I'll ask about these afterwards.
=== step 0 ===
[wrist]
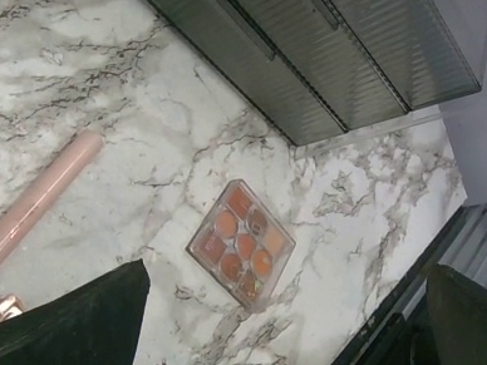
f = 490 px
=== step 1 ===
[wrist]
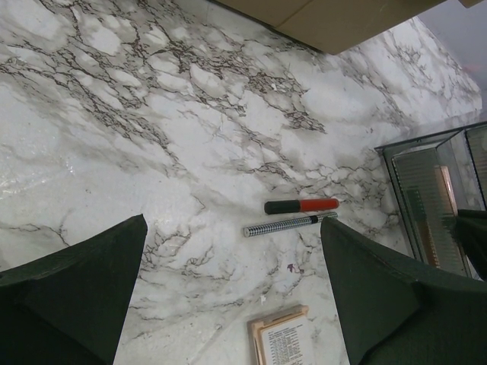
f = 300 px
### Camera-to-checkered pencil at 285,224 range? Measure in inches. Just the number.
12.1

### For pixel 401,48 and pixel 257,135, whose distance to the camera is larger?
pixel 401,48

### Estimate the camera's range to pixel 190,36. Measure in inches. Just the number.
10.8

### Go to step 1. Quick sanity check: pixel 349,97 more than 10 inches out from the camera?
yes

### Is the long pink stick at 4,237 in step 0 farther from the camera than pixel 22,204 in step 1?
yes

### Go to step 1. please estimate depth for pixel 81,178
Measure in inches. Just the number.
8.3

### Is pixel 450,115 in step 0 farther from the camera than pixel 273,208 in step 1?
yes

